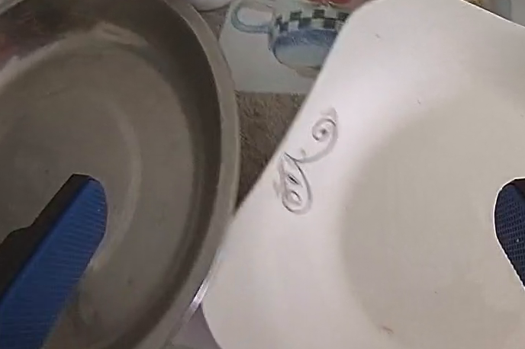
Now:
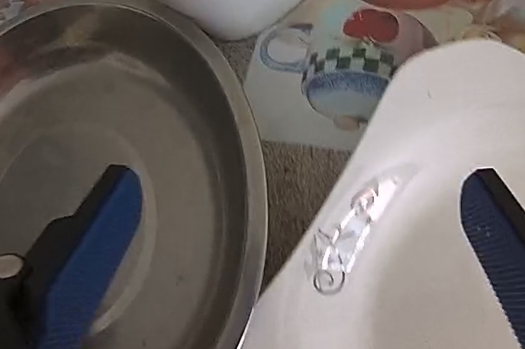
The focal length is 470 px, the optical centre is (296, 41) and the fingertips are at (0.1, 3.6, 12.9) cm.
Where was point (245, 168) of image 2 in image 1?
[220, 114]
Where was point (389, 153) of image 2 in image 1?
[344, 89]
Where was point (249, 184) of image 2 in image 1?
[223, 127]
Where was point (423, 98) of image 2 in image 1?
[372, 40]
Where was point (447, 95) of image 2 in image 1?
[394, 37]
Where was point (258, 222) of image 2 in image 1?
[231, 159]
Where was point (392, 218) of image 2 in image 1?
[352, 144]
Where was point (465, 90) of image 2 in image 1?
[410, 32]
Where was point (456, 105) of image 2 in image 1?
[403, 45]
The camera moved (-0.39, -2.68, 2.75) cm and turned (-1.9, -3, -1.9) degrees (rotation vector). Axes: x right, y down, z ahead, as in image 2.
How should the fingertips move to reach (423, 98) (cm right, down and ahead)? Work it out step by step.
Match in image 1: (372, 40)
Lens distortion: small
With the camera's turn undone = (372, 40) rotated by (1.9, 3, 1.9) degrees = (398, 27)
Shift in y = 27 - 98 = -71 px
Pixels from centre = 27 - 41 = -14 px
Depth = (focal length × move down - pixels from centre × move ahead) / shift = (470 × (-2.68) - (-14) × 2.75) / (-71) = (-1259.6 - (-38.5)) / (-71) = -1221.1 / (-71) = 17.2 cm
Right of the camera ≈ 4.8 cm
Down from the camera ≈ 2.2 cm
Offset = (right, down, depth) - fingertips = (4.8, 2.2, 17.2) - (0.1, 3.6, 12.9) = (4.7, -1.4, 4.3) cm
Between the fingers? no
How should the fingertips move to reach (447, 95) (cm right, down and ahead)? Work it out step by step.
Match in image 1: (394, 37)
Lens distortion: small
With the camera's turn undone = (394, 37) rotated by (1.9, 3, 1.9) degrees = (420, 25)
Shift in y = 25 - 95 = -70 px
Pixels from centre = 25 - 41 = -16 px
Depth = (focal length × move down - pixels from centre × move ahead) / shift = (470 × (-2.68) - (-16) × 2.75) / (-70) = (-1259.6 - (-44)) / (-70) = -1215.6 / (-70) = 17.4 cm
Right of the camera ≈ 5.8 cm
Down from the camera ≈ 2.1 cm
Offset = (right, down, depth) - fingertips = (5.8, 2.1, 17.4) - (0.1, 3.6, 12.9) = (5.7, -1.5, 4.5) cm
Between the fingers? no
